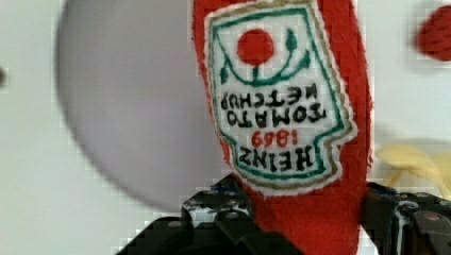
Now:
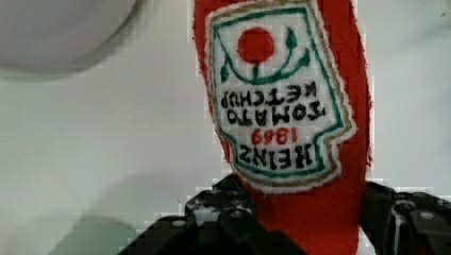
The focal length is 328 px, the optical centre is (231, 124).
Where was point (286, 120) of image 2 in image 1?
moved
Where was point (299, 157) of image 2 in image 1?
moved
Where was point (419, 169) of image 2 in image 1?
out of view
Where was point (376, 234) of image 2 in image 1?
on the gripper
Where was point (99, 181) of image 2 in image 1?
out of view
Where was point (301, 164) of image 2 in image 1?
moved
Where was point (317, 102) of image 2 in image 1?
moved
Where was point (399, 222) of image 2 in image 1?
on the gripper
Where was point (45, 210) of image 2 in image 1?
out of view
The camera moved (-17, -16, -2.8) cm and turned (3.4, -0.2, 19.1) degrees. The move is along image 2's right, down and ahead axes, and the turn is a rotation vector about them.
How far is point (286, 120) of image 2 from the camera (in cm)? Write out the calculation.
Same point in image 1: it moved, so can't triangulate
Estimated depth ≈ 13.3 cm
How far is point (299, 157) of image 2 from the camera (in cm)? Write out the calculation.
Same point in image 1: it moved, so can't triangulate
Estimated depth ≈ 13.8 cm
